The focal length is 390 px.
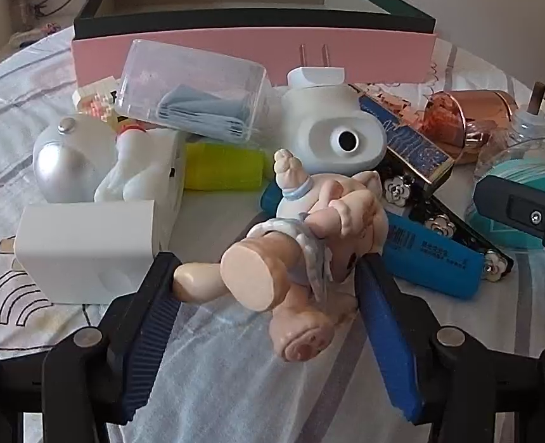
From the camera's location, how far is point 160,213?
12.8 cm

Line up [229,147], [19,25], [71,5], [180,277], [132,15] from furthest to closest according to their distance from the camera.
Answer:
1. [71,5]
2. [19,25]
3. [132,15]
4. [229,147]
5. [180,277]

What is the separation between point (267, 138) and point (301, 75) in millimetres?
34

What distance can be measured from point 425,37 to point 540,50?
219.3 cm

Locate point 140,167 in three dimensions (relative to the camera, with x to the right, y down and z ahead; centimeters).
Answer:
(-4.6, -1.8, 13.0)

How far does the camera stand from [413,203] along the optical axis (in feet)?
0.62

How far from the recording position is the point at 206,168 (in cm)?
17.2

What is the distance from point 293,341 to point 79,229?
7.3 centimetres

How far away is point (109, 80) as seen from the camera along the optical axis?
17.8 cm

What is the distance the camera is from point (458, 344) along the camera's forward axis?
7.4 centimetres

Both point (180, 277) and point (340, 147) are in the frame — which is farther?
point (340, 147)

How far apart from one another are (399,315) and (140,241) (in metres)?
0.08

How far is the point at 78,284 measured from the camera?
0.397ft

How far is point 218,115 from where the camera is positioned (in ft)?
0.48

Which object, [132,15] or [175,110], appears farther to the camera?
[132,15]

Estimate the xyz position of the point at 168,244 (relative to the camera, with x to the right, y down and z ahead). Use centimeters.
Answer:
(-4.1, 1.0, 15.2)

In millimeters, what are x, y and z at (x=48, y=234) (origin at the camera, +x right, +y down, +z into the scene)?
(-71, 6, 110)

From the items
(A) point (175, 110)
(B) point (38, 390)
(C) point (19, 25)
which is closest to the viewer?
(B) point (38, 390)

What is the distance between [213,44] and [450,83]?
21.3cm

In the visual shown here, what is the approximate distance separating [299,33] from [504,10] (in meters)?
1.94

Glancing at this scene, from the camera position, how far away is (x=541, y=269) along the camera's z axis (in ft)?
0.53

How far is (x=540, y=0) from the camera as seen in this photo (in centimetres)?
148.5

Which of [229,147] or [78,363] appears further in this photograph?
[229,147]
